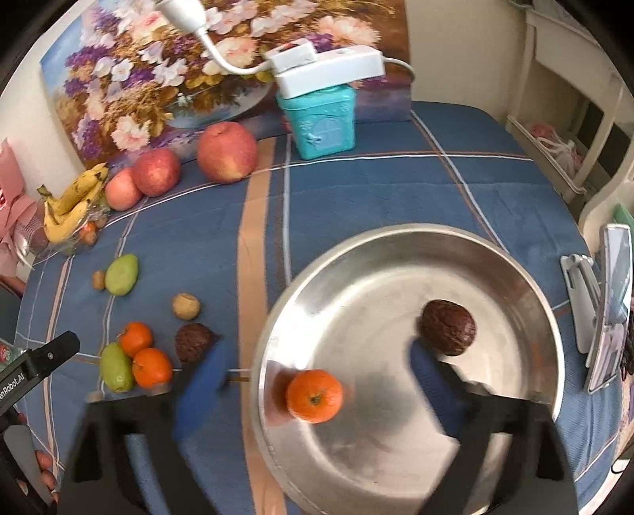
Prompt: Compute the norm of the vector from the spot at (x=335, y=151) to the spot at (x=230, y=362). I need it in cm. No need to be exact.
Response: 26cm.

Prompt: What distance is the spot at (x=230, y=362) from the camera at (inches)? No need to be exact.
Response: 7in.

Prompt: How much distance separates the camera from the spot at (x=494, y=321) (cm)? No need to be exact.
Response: 16cm.

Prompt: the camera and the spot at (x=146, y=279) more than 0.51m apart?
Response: No.

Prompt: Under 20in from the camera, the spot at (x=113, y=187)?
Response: Yes.

